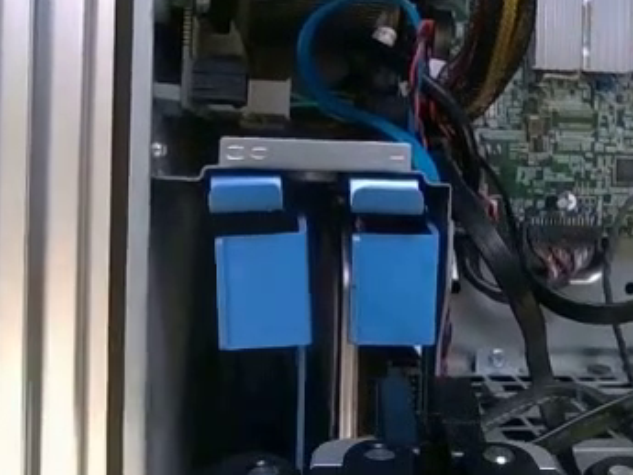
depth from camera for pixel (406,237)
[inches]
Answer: Roughly 6.6 in.
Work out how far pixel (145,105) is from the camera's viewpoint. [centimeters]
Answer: It's roughly 15.2 cm from the lens.
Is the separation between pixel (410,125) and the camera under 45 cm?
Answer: yes
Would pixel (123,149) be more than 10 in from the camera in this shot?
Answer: no
